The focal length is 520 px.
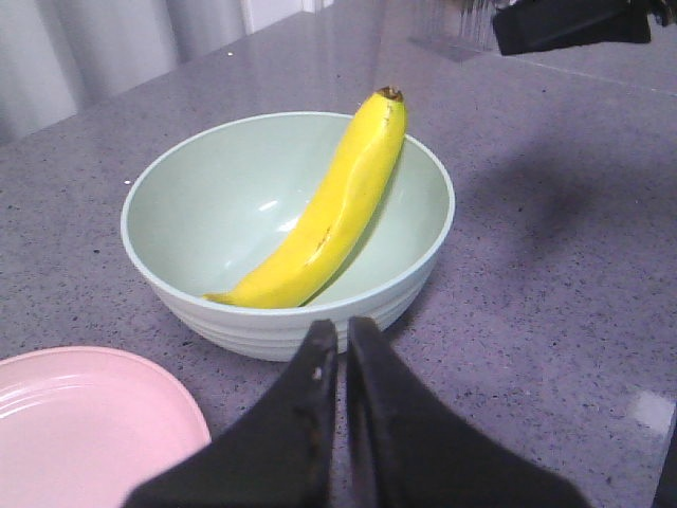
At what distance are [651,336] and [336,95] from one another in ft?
1.377

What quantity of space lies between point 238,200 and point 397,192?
0.395ft

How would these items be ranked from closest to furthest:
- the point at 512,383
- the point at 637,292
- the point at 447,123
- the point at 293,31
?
1. the point at 512,383
2. the point at 637,292
3. the point at 447,123
4. the point at 293,31

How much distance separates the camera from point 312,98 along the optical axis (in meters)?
0.622

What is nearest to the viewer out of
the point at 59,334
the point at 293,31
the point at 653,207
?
the point at 59,334

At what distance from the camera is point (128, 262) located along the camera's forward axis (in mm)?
409

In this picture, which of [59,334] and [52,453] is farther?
[59,334]

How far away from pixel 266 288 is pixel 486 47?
555 millimetres

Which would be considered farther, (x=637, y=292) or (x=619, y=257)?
(x=619, y=257)

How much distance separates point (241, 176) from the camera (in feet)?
1.296

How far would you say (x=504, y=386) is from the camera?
0.320 metres

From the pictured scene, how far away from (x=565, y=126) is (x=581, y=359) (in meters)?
0.310

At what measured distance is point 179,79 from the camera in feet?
2.180

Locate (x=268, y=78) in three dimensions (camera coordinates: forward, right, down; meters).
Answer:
(0.665, -0.090, -0.196)

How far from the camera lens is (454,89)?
2.077 feet

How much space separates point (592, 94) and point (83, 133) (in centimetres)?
57.5

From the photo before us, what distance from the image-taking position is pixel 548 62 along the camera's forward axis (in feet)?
2.236

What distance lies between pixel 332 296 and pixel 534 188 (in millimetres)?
231

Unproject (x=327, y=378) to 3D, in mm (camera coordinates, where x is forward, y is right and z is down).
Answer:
(90, -2, 25)

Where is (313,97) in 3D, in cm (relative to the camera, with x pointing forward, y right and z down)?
(62.4, -3.1, -16.1)

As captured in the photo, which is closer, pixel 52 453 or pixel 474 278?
pixel 52 453

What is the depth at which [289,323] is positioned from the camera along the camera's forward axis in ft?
0.805

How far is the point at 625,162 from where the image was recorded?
1.663ft
